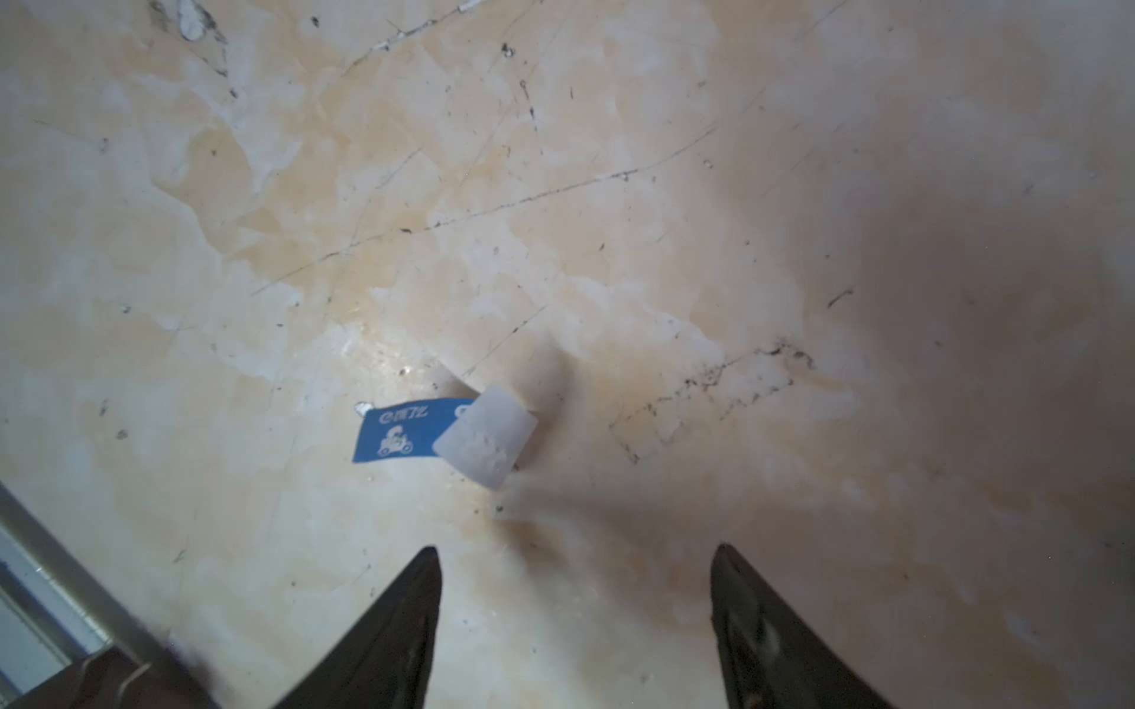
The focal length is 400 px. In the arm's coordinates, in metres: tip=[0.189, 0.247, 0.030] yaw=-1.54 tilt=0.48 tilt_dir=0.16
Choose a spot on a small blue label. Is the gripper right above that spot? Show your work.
Small blue label: pixel (399, 432)
Going straight down, the gripper lands at: (579, 529)
Error right in the picture ≈ -0.049 m
Error up in the picture ≈ 0.029 m
Picture right, in the arm's axes = (cos(yaw), sin(yaw)) = (cos(-1.54), sin(-1.54)) = (0.031, -1.000)
Picture up, in the arm's axes = (-sin(yaw), cos(yaw)) = (1.000, 0.031)
Move = error right × picture right + error up × picture up = -0.049 × (0.031, -1.000) + 0.029 × (1.000, 0.031) = (0.027, 0.050) m
New position = tip + move = (0.189, 0.247) + (0.027, 0.050) = (0.216, 0.297) m
Distance to move = √(0.027² + 0.050²) = 0.057 m
Lined up (within 0.02 m)? 0.057 ≥ 0.02, so no
